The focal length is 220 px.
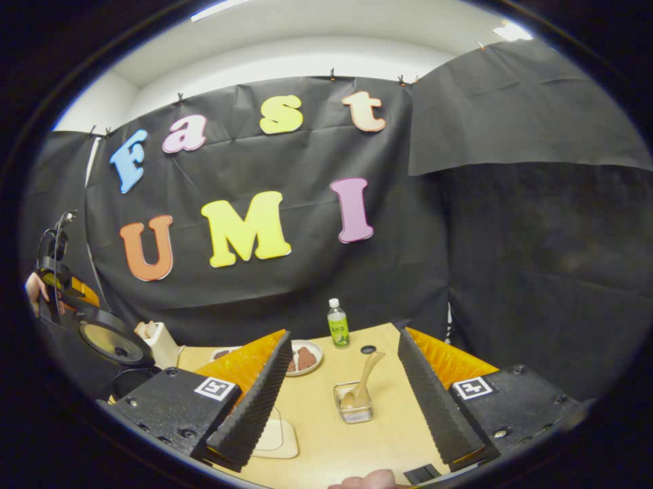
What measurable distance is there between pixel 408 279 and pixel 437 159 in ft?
2.15

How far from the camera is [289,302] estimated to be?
92.4 centimetres

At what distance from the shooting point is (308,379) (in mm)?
542

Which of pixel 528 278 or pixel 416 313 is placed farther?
pixel 416 313

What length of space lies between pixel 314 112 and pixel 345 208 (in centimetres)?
59.3

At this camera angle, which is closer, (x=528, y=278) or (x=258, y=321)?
(x=528, y=278)

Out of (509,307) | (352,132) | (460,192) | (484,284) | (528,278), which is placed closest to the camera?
(528,278)

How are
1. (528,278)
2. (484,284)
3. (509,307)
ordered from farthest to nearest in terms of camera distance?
(484,284) > (509,307) > (528,278)

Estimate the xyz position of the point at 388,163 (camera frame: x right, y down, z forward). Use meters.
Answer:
(0.299, -0.456, 0.978)

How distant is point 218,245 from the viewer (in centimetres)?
86.2

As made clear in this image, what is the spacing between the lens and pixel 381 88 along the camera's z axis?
972 mm

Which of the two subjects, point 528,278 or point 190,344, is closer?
point 528,278

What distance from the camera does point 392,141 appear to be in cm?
97.0

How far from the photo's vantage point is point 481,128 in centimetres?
54.1

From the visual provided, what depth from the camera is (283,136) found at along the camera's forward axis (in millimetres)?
892

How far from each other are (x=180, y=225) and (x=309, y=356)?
0.80 m

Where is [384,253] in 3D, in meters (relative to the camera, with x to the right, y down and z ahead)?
(0.273, 0.049, 1.004)

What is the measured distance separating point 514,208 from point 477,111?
0.45 m

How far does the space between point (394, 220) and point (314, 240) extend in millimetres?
394

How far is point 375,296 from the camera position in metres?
1.01

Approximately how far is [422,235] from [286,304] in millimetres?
738

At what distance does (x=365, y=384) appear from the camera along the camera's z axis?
1.269 ft

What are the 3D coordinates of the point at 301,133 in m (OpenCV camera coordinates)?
(-0.126, -0.595, 0.910)
